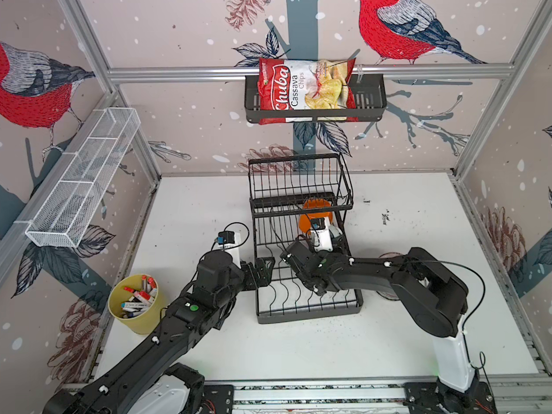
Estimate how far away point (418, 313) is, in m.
0.524
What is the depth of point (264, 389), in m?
0.775
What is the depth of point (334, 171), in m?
0.932
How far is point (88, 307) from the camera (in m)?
0.878
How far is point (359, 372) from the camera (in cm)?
79.3
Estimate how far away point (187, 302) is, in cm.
61.3
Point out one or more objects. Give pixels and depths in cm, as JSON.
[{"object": "white wire mesh shelf", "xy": [108, 137], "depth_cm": 90.2}]
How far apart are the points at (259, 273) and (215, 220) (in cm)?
41.6
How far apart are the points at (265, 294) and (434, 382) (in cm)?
47.3
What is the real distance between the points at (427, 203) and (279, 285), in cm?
62.7
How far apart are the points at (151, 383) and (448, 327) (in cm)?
47.4
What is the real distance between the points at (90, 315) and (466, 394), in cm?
94.1
